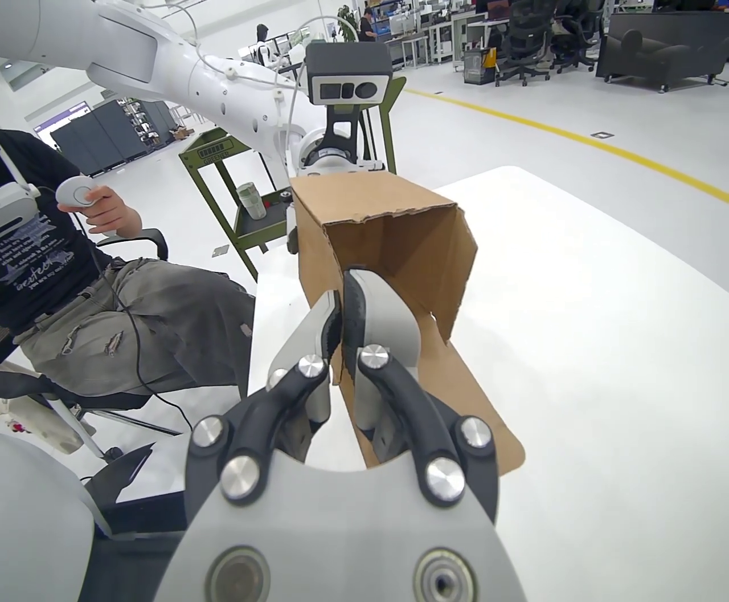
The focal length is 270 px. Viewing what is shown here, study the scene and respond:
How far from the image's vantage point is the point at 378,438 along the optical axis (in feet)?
0.283

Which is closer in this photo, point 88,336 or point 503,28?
point 88,336

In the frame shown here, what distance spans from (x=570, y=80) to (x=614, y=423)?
443.6 cm

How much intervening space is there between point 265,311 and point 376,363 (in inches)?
16.79

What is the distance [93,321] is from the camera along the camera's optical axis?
565mm

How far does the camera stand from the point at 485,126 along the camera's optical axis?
8.172 ft

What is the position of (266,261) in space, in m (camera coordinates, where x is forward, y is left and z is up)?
(0.589, 0.181, 0.059)

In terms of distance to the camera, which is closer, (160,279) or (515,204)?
(515,204)

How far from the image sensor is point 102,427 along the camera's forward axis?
1.065m

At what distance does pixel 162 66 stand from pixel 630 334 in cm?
65.0

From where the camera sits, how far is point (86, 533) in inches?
10.38

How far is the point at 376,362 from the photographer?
0.271ft

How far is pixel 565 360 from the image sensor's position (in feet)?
0.907

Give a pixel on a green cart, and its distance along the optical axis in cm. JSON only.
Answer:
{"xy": [200, 182], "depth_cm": 81.8}

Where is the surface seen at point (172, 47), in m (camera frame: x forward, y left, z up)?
(0.329, 0.229, 0.315)

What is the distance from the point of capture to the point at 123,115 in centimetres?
342.0

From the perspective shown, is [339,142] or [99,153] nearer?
[339,142]

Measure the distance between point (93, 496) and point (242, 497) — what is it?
0.857 meters
